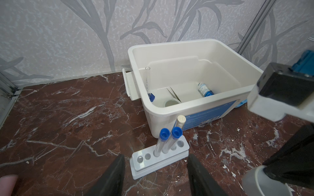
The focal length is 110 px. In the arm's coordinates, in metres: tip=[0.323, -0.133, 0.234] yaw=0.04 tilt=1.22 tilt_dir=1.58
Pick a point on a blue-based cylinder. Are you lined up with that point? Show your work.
Blue-based cylinder: at (147, 79)
Going straight down, the gripper lands at: (148, 191)
Error right in the picture ≈ -0.014 m
Error up in the picture ≈ 0.262 m
Picture right, in the arm's axes = (cos(yaw), sin(yaw)) = (cos(0.04), sin(0.04)) = (0.999, 0.040)
Picture up, in the arm's axes = (-sin(yaw), cos(yaw)) = (-0.040, 0.999)
Move = error right * picture right + error up * picture up = -0.014 * (0.999, 0.040) + 0.262 * (-0.040, 0.999) = (-0.024, 0.261) m
Goal = tip + move = (0.323, -0.133) + (-0.024, 0.261) = (0.299, 0.128) m
Length of the move = sqrt((-0.024)^2 + 0.261^2) = 0.262 m
Lined up (within 0.02 m)? 0.262 >= 0.02, so no
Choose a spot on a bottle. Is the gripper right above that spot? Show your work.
Bottle: at (204, 88)
Going straight down, the gripper lands at: (148, 191)
Error right in the picture ≈ 0.214 m
Error up in the picture ≈ 0.295 m
Picture right, in the arm's axes = (cos(yaw), sin(yaw)) = (cos(0.04), sin(0.04)) = (0.999, 0.040)
Picture up, in the arm's axes = (-sin(yaw), cos(yaw)) = (-0.040, 0.999)
Move = error right * picture right + error up * picture up = 0.214 * (0.999, 0.040) + 0.295 * (-0.040, 0.999) = (0.202, 0.303) m
Goal = tip + move = (0.323, -0.133) + (0.202, 0.303) = (0.525, 0.170) m
Length of the move = sqrt(0.202^2 + 0.303^2) = 0.364 m
Lined up (within 0.02 m)? 0.364 >= 0.02, so no
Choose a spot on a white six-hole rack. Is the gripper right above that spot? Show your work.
White six-hole rack: at (159, 156)
Going straight down, the gripper lands at: (148, 191)
Error right in the picture ≈ 0.024 m
Error up in the picture ≈ 0.055 m
Picture right, in the arm's axes = (cos(yaw), sin(yaw)) = (cos(0.04), sin(0.04)) = (0.999, 0.040)
Picture up, in the arm's axes = (-sin(yaw), cos(yaw)) = (-0.040, 0.999)
Move = error right * picture right + error up * picture up = 0.024 * (0.999, 0.040) + 0.055 * (-0.040, 0.999) = (0.022, 0.056) m
Goal = tip + move = (0.323, -0.133) + (0.022, 0.056) = (0.345, -0.077) m
Length of the move = sqrt(0.022^2 + 0.056^2) = 0.060 m
Lined up (within 0.02 m)? 0.060 >= 0.02, so no
